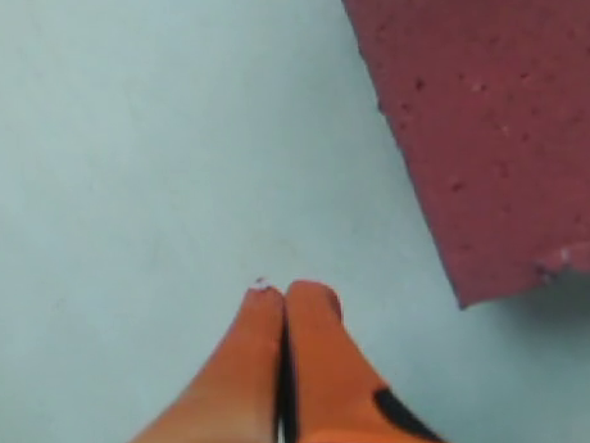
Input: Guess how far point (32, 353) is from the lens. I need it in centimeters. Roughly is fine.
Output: 22
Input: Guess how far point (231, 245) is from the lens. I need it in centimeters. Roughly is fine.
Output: 19
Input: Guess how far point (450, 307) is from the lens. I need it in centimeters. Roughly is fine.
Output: 18
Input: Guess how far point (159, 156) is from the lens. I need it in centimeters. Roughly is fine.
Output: 20
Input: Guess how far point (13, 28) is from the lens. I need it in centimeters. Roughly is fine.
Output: 21
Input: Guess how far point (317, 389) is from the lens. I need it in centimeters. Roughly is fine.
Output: 8
